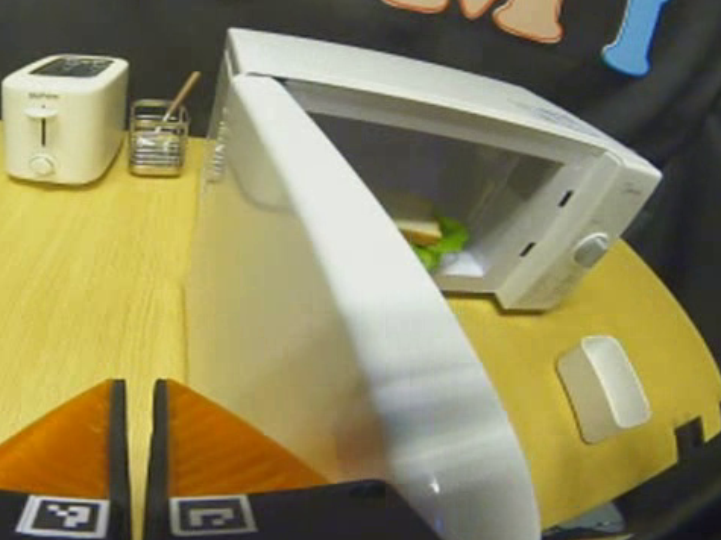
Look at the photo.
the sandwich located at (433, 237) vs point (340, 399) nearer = Point (340, 399)
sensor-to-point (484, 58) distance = 28.4 inches
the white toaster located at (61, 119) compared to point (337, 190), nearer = Point (337, 190)
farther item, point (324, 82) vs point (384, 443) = Point (324, 82)
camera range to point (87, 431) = 3.9 inches
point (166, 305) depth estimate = 15.8 inches
